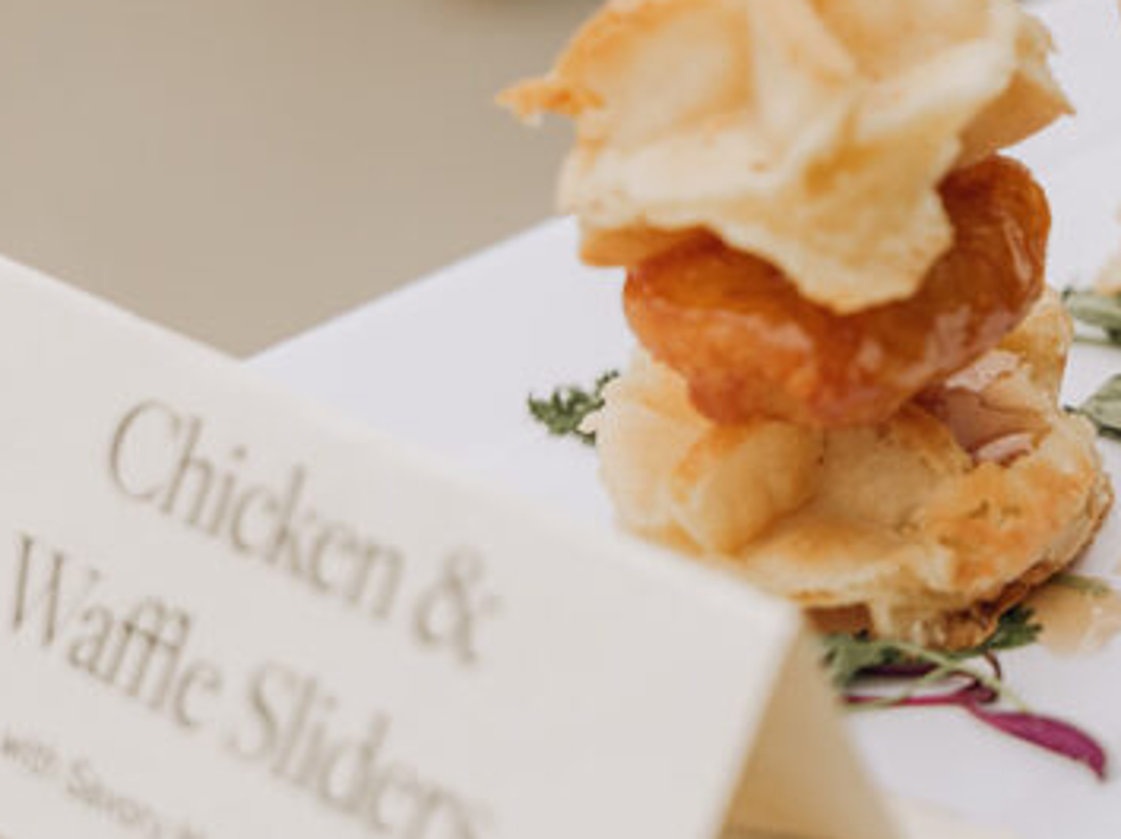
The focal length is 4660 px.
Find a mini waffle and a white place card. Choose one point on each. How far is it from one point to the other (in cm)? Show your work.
Mini waffle: pixel (799, 99), depth ≈ 42.3 cm
White place card: pixel (324, 707), depth ≈ 40.2 cm
Offset across the image ≈ 6.6 cm
Depth offset = 42.3 - 40.2 = 2.1 cm
Straight-line distance = √(offset across the image² + depth offset²) = √(6.6² + 2.1²) = 6.9 cm
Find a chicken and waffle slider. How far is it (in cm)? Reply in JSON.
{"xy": [834, 267], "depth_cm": 42.5}
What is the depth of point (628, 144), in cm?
43.1
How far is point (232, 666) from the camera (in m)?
0.408
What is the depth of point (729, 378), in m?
0.435
